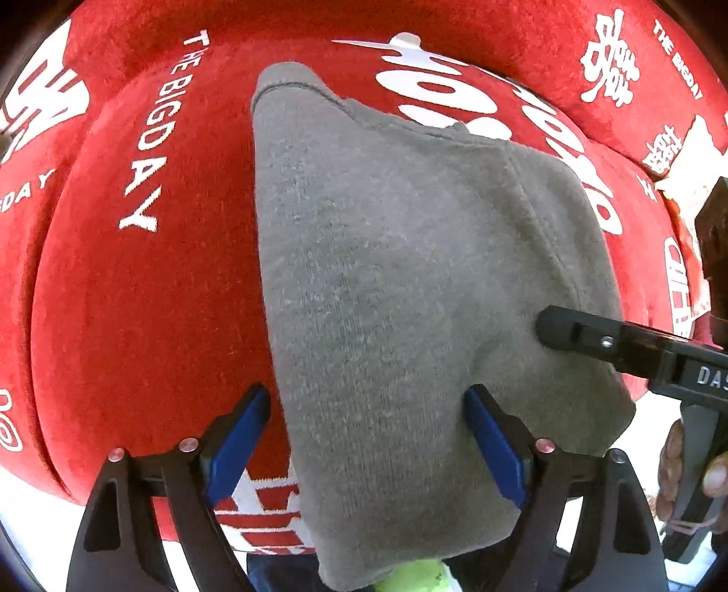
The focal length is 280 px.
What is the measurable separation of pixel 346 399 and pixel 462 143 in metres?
0.183

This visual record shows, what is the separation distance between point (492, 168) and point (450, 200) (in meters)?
0.049

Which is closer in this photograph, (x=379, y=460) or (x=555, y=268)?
(x=379, y=460)

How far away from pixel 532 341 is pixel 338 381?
11.5cm

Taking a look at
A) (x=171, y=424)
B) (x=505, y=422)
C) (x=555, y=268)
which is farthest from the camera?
(x=555, y=268)

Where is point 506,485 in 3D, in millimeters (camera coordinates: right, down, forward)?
(45, 60, 66)

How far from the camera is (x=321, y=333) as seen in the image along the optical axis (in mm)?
102

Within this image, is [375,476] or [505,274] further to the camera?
[505,274]

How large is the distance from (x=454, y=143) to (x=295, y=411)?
192 millimetres

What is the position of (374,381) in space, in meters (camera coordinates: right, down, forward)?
(0.004, 0.032, 0.104)

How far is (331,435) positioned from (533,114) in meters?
0.438

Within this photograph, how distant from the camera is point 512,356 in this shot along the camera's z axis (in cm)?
13.8

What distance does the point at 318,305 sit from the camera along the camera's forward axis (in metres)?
0.104

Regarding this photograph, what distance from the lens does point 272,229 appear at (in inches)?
4.19

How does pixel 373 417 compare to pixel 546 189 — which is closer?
pixel 373 417

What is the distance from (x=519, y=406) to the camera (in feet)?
0.425

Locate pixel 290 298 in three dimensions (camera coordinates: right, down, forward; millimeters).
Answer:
(-27, 1, 102)

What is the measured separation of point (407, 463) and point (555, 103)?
553mm

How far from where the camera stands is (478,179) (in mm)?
169

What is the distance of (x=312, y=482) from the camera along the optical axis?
0.089m

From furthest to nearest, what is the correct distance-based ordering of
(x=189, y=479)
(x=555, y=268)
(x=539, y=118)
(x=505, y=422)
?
(x=539, y=118) → (x=555, y=268) → (x=505, y=422) → (x=189, y=479)

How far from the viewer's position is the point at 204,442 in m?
0.071

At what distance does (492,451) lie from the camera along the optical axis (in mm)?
83
